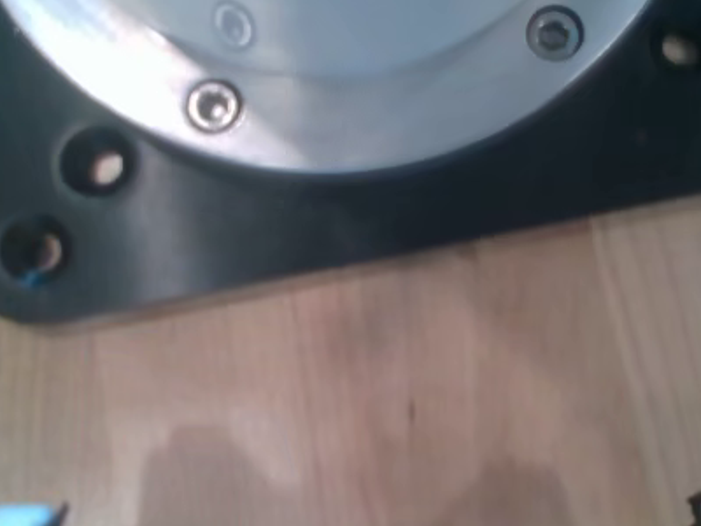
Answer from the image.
**Check whether the distance from the camera to the point at (x=670, y=418) exceeds 120 mm. True or false?**
true

**Relative to the camera, is the bolted metal flange at (x=311, y=13) farther off than the black base plate at (x=363, y=193)? True or false?**
false

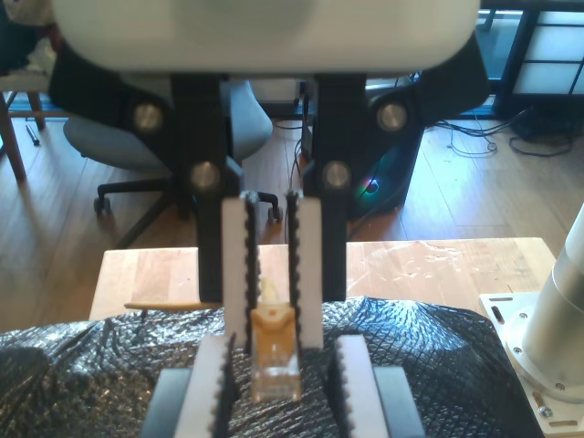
**Check whether the distance from the camera to the point at (x=114, y=151) exceeds 800 mm. True or false?**
true

**Relative to the camera, is the office chair at (x=114, y=148) farther off than the point at (x=549, y=398)? True or false?**
true

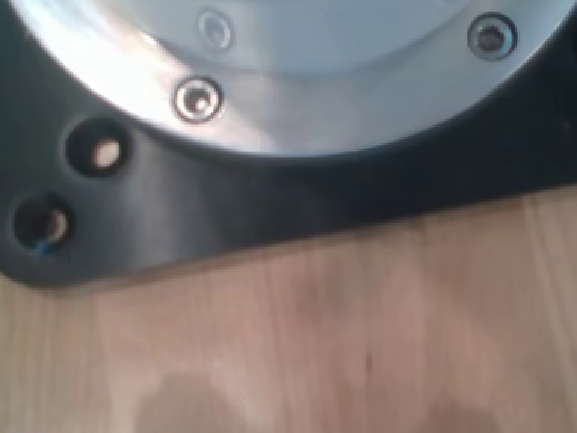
**Check whether the distance from the camera to the black base plate at (x=355, y=153) exceeds 200 mm. True or false?**
false

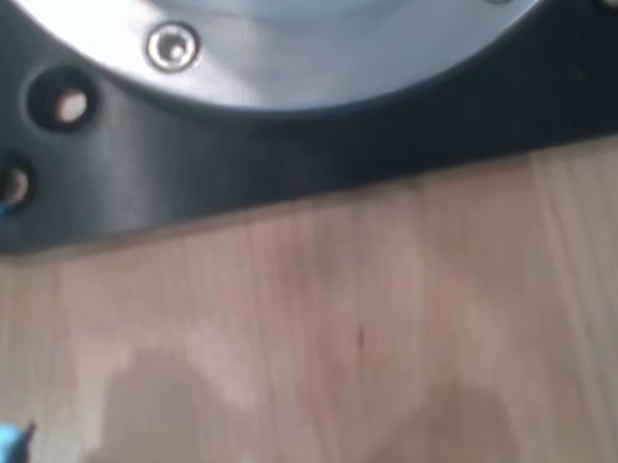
**Check whether the distance from the camera to the black base plate at (x=315, y=155) exceeds 300 mm. True or false?**
false

